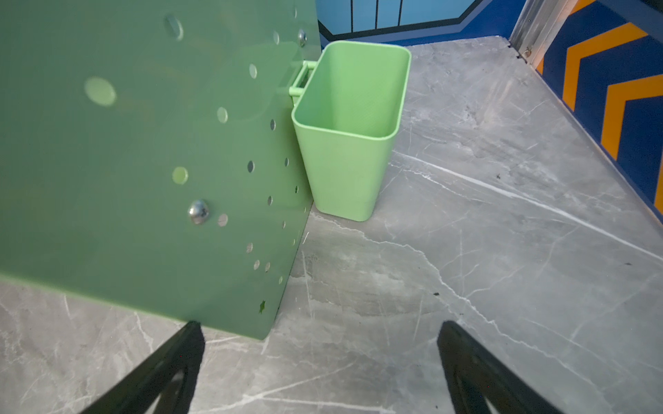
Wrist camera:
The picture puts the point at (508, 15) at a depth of 353mm.
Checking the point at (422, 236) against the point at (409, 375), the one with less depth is the point at (409, 375).
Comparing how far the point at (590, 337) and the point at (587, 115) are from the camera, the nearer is the point at (590, 337).
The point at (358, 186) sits 161mm from the camera.
